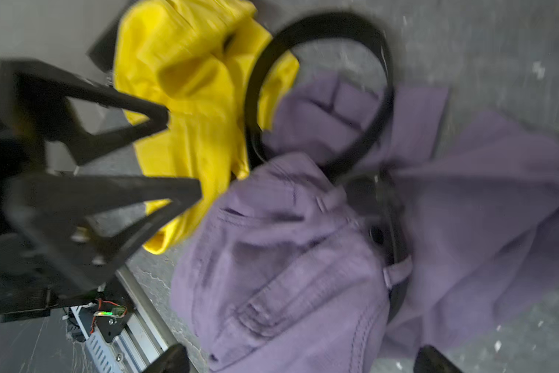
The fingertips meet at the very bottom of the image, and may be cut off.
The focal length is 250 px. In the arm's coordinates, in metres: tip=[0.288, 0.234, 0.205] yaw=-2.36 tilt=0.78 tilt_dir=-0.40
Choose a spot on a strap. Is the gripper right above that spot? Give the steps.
Strap: at (329, 24)
Where the gripper would land: (353, 320)
Error right in the image ≈ -0.031 m
Error up in the image ≈ 0.345 m
Image right, in the arm's axes = (cos(yaw), sin(yaw)) = (cos(-2.36), sin(-2.36)) = (-0.710, -0.704)
Image up, in the arm's axes = (-sin(yaw), cos(yaw)) = (0.704, -0.710)
Move = error right × image right + error up × image up = -0.031 × (-0.710, -0.704) + 0.345 × (0.704, -0.710) = (0.265, -0.223) m
Goal = tip + move = (0.288, 0.234) + (0.265, -0.223) = (0.553, 0.011) m
Length of the move = √(0.265² + (-0.223)²) = 0.346 m
Lined up (within 0.02 m)? 0.346 ≥ 0.02, so no
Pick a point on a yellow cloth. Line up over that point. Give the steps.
Yellow cloth: at (192, 40)
Where the gripper would land: (353, 320)
Error right in the image ≈ -0.191 m
Error up in the image ≈ 0.303 m
Image right, in the arm's axes = (cos(yaw), sin(yaw)) = (cos(-2.36), sin(-2.36)) = (-0.710, -0.704)
Image up, in the arm's axes = (-sin(yaw), cos(yaw)) = (0.704, -0.710)
Move = error right × image right + error up × image up = -0.191 × (-0.710, -0.704) + 0.303 × (0.704, -0.710) = (0.349, -0.081) m
Goal = tip + move = (0.288, 0.234) + (0.349, -0.081) = (0.637, 0.153) m
Length of the move = √(0.349² + (-0.081)²) = 0.358 m
Lined up before moving (within 0.02 m)? 0.358 ≥ 0.02, so no
